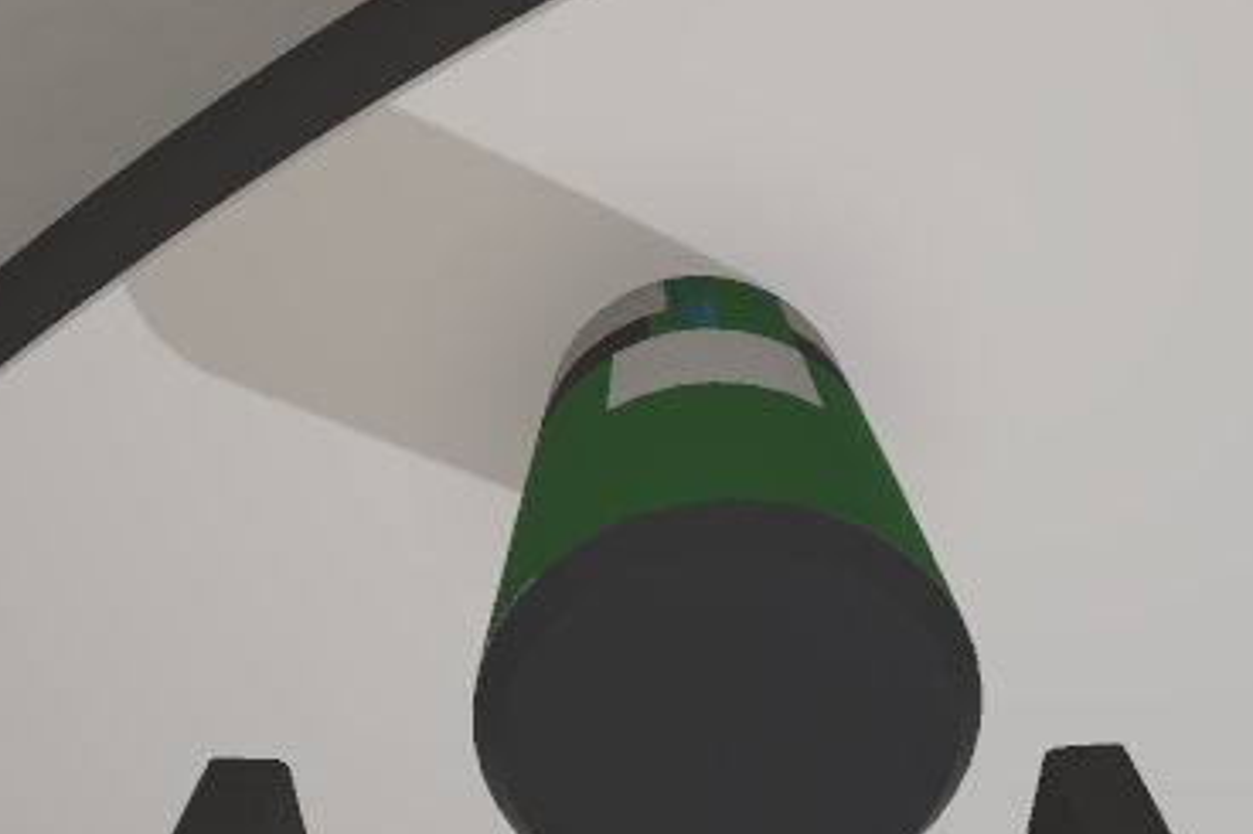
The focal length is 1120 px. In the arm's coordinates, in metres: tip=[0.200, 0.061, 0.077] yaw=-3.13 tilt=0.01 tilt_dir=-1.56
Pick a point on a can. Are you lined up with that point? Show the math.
Can: pixel (720, 621)
Going straight down, the gripper lands at: (664, 593)
Error right in the picture ≈ 0.006 m
Error up in the picture ≈ -0.004 m
Picture right, in the arm's axes = (cos(yaw), sin(yaw)) = (cos(-3.13), sin(-3.13)) = (-1.000, -0.012)
Picture up, in the arm's axes = (-sin(yaw), cos(yaw)) = (0.012, -1.000)
Move = error right × picture right + error up × picture up = 0.006 × (-1.000, -0.012) + (-0.004) × (0.012, -1.000) = (-0.006, 0.004) m
Goal = tip + move = (0.200, 0.061) + (-0.006, 0.004) = (0.194, 0.065) m
Length of the move = √((-0.006)² + 0.004²) = 0.007 m
Lined up (within 0.02 m)? 0.007 < 0.02, so yes
